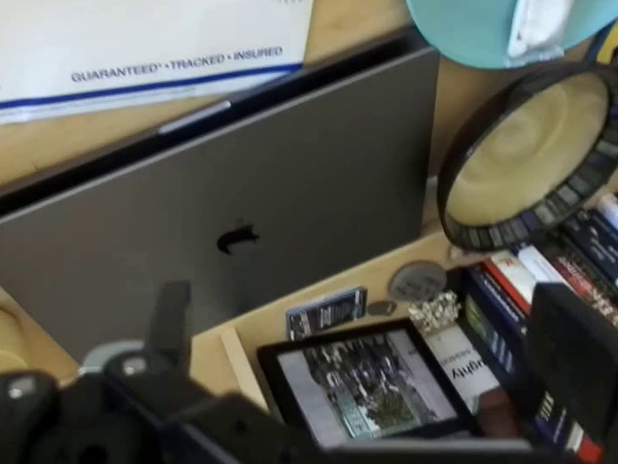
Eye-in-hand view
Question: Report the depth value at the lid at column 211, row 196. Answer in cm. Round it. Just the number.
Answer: 49

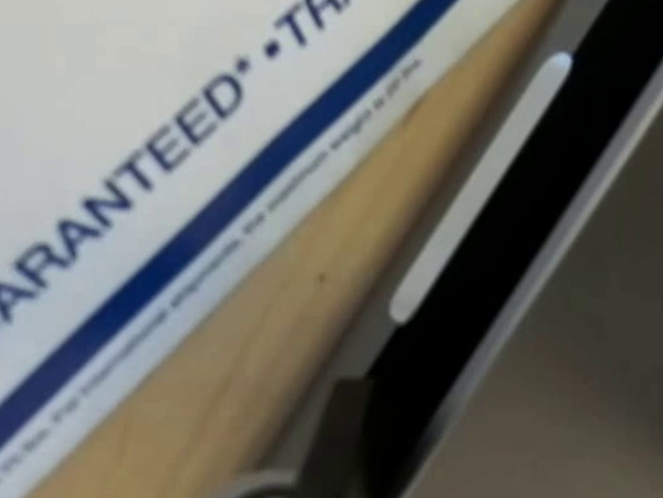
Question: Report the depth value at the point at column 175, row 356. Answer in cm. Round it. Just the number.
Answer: 15

